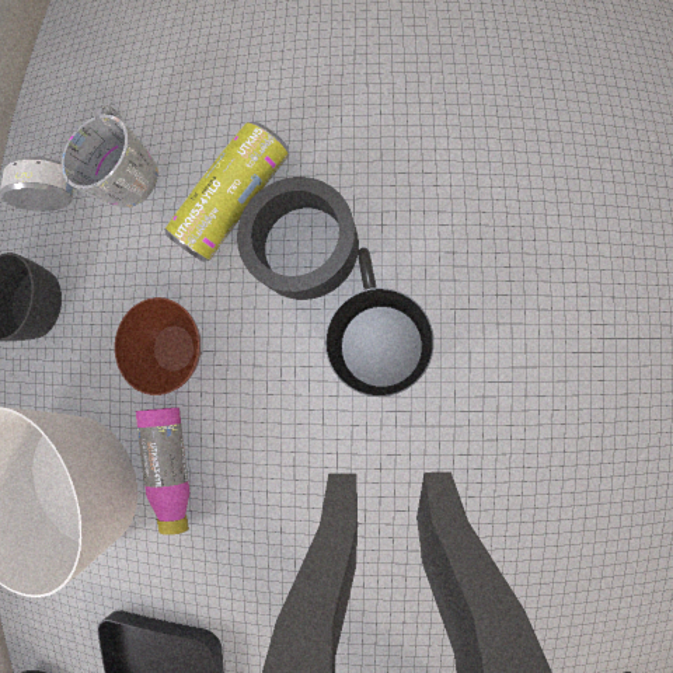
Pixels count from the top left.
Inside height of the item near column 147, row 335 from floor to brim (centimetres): 4 cm
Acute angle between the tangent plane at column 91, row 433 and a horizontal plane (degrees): 82 degrees
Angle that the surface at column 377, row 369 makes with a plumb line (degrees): 90 degrees
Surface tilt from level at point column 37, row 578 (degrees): 84 degrees
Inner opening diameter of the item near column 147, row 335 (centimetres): 8 cm
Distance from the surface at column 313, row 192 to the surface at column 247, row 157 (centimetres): 7 cm
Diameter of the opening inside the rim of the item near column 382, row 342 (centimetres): 8 cm
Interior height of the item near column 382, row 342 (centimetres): 6 cm
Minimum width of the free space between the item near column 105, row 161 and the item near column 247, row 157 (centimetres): 6 cm
